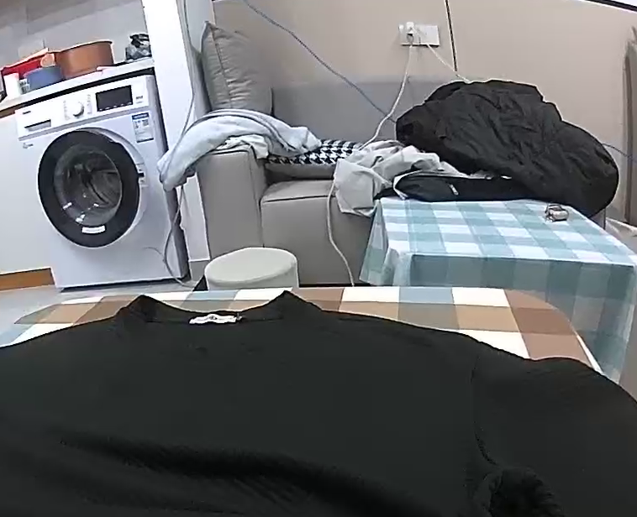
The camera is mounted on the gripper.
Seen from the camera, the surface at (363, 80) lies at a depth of 2.483 m.
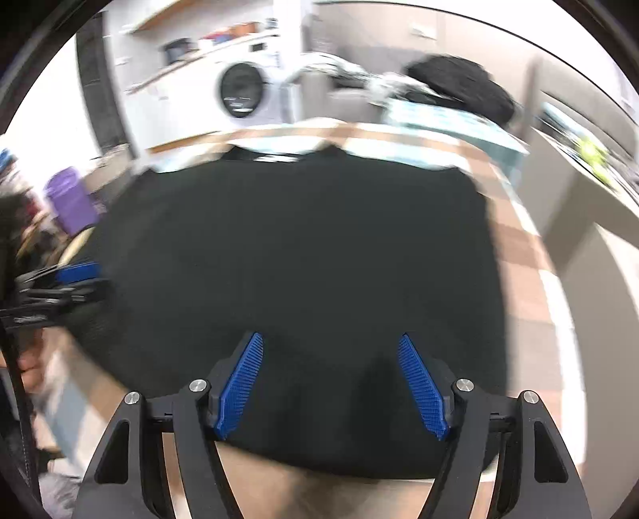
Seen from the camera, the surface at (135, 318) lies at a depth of 0.158 m.
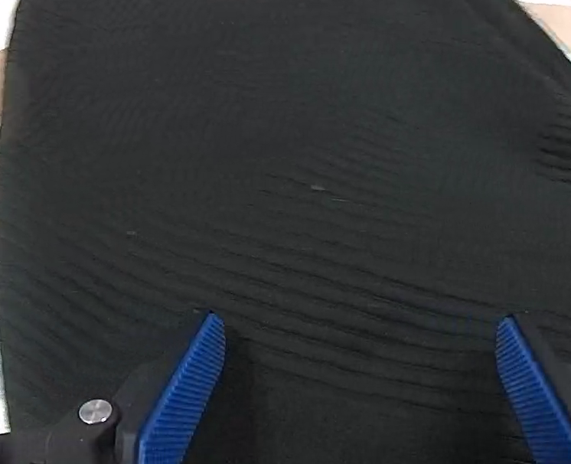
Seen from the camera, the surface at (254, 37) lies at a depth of 0.210 m.
